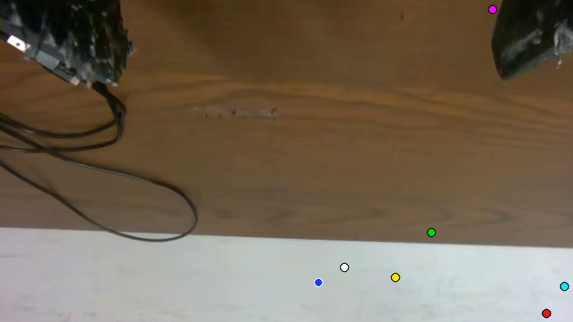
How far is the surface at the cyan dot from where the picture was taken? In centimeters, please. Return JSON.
{"result_cm": 57}
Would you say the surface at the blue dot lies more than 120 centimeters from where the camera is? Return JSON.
{"result": false}
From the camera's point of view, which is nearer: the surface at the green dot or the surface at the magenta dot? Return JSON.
{"result": "surface at the magenta dot"}
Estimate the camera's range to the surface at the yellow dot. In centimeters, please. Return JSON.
{"result_cm": 58}
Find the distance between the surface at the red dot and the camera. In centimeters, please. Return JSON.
{"result_cm": 54}
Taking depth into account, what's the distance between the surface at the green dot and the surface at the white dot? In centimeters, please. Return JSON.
{"result_cm": 15}
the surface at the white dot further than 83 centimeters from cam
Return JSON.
{"result": false}
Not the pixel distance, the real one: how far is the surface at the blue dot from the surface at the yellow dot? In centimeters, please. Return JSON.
{"result_cm": 13}
